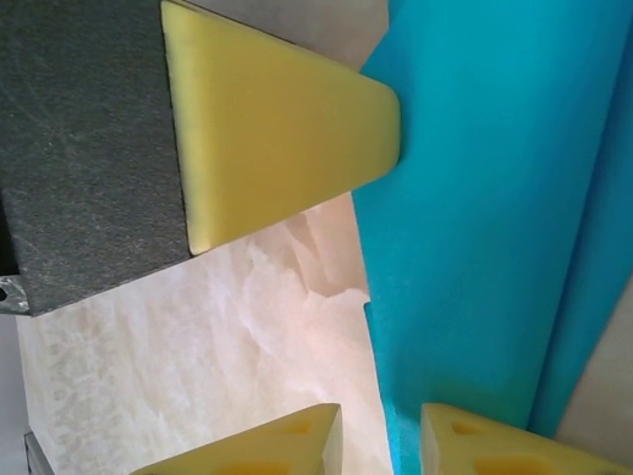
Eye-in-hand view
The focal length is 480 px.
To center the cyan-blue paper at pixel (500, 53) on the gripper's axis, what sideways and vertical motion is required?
18 millimetres right / 67 millimetres up.
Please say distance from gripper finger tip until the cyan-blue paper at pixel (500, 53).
70 millimetres.
